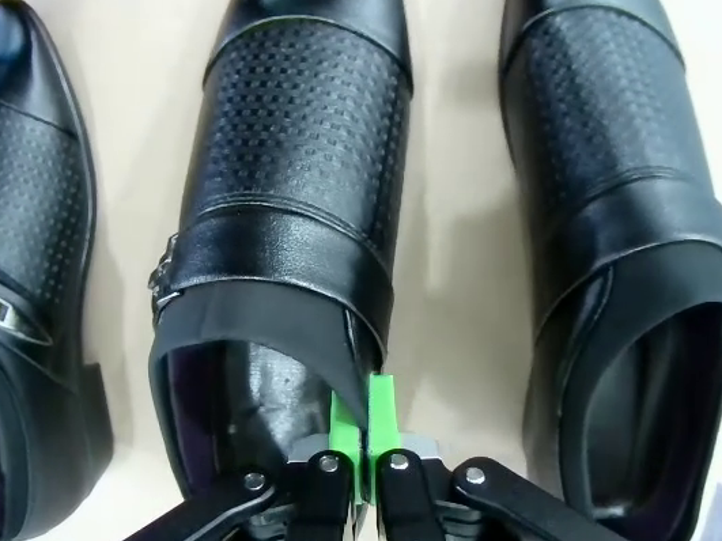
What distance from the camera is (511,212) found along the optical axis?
8.20 inches

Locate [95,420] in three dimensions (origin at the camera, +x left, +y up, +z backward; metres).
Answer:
(0.137, -0.078, -0.222)

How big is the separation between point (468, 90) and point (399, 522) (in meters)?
0.176

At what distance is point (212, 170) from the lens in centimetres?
15.3

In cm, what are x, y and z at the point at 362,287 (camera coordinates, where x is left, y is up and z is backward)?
(0.0, -0.5, -14.2)

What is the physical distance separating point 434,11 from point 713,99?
0.480 feet

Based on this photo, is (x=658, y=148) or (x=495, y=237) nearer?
(x=658, y=148)

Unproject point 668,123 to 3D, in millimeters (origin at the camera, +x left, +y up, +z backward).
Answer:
(-100, 48, -134)

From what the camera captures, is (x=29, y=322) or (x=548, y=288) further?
(x=29, y=322)

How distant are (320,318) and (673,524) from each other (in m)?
0.150

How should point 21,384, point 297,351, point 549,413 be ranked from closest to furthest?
point 297,351 → point 549,413 → point 21,384

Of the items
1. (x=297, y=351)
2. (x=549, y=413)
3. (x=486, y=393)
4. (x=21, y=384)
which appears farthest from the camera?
(x=486, y=393)

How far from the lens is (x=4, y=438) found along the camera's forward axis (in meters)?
0.158

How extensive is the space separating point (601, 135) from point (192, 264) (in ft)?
0.424

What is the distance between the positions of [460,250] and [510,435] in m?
0.095

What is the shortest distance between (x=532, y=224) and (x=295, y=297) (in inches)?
3.59

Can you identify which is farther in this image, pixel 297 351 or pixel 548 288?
pixel 548 288

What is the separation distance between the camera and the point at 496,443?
0.227 metres

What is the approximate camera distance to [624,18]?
14.6 cm

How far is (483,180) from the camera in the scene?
0.680ft

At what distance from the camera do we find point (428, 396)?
0.225 m

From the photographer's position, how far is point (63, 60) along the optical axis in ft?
0.682

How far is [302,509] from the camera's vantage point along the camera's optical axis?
8.7cm
